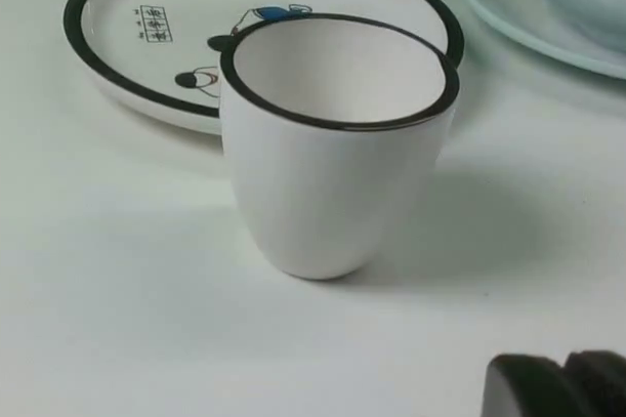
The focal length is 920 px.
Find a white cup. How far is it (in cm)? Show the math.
Position in the image: (341, 87)
Endpoints: (339, 15), (339, 276)
Apparent size = 276 - 15 = 261 px
Actual size ≈ 9.1 cm
Depth = focal length × actual size / apparent size = 920 × 9.1 / 261 = 32.1 cm
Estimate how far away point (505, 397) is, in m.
0.108
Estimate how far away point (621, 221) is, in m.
0.363
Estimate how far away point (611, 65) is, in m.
0.433
